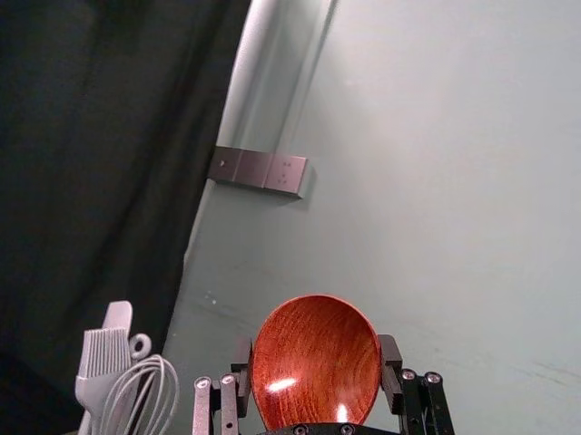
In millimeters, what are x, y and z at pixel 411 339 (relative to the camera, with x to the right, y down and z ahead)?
(227, 227, 664)

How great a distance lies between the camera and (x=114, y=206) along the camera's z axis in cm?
79.4

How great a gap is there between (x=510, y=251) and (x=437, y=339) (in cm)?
20.4

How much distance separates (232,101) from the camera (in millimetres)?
931

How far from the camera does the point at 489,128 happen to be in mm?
681

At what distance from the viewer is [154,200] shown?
2.795 feet

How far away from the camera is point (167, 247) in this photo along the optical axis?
2.858 feet

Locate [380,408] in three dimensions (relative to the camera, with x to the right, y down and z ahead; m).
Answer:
(0.170, 0.356, 0.663)

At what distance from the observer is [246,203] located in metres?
0.880

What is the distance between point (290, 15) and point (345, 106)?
323 mm

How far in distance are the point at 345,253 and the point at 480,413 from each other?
1.191 ft

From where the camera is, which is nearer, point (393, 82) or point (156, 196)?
point (393, 82)

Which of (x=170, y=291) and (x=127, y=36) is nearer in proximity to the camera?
(x=127, y=36)

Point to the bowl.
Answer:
(316, 362)

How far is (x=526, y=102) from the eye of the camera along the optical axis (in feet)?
2.178

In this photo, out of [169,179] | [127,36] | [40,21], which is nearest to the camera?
[40,21]

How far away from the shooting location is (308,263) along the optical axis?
781 mm

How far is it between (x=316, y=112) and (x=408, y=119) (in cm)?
21.5
